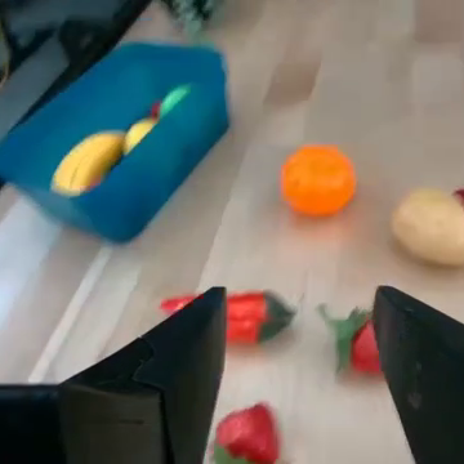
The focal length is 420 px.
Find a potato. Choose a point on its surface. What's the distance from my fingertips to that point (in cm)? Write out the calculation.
Where the fingertips would meet: at (297, 309), depth ≈ 11.0 cm
Potato: at (440, 232), depth ≈ 24.5 cm
Ahead = object depth − fingertip depth = 24.5 − 11.0 = 13.5 cm
Right of the fingertips ≈ 9.6 cm
Down from the fingertips ≈ -2.1 cm
Distance = √(ahead² + right² + down²) = √(13.5² + 9.6² + (-2.1)²) = 16.7 cm
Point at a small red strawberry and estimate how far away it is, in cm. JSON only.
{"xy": [248, 445], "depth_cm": 19.3}
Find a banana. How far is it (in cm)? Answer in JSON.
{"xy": [93, 156], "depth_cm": 36.0}
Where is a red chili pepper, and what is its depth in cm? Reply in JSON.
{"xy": [259, 315], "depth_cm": 23.5}
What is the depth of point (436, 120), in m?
0.35
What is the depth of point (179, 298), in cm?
26.1
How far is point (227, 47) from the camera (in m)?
0.50
